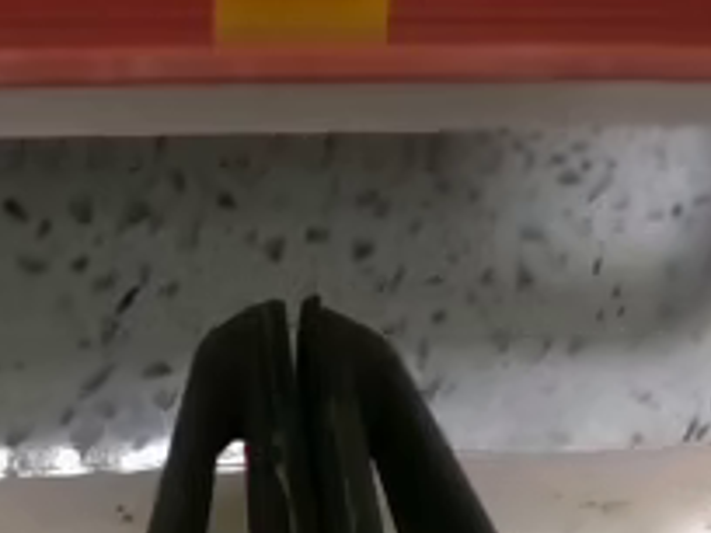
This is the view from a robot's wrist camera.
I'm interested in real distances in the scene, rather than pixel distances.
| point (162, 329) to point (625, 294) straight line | 0.062 meters |
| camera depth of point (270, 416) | 0.103 meters |
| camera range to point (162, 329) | 0.143 meters |
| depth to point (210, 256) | 0.142 meters |
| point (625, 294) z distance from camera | 0.157 meters |
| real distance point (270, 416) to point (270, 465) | 0.007 meters |
